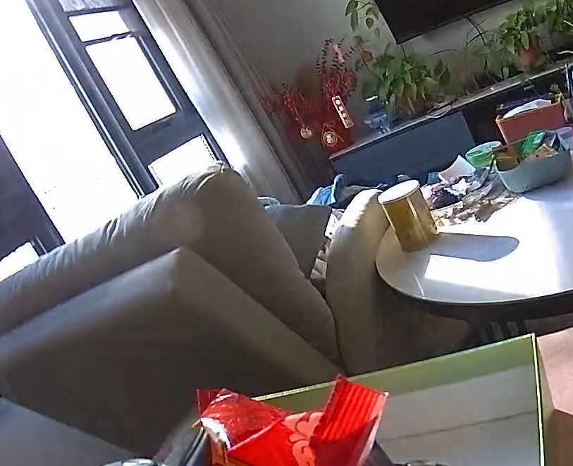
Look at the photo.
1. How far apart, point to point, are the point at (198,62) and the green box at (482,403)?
Roughly 226 cm.
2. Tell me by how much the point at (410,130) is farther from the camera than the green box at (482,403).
Roughly 200 cm.
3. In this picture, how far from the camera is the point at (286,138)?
Roughly 259 cm.
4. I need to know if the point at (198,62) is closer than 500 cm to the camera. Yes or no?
Yes.
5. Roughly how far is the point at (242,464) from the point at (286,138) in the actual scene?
Roughly 253 cm.
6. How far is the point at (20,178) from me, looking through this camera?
Roughly 149 cm.
